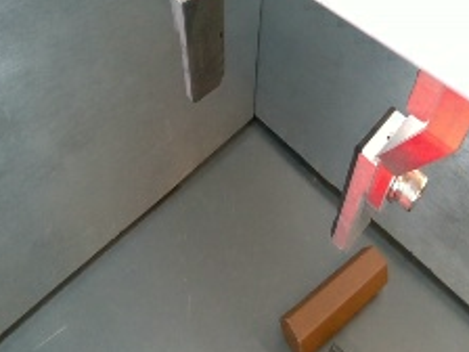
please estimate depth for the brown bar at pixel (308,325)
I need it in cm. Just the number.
26.4
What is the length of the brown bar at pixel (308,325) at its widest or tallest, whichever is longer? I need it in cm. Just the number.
10.2
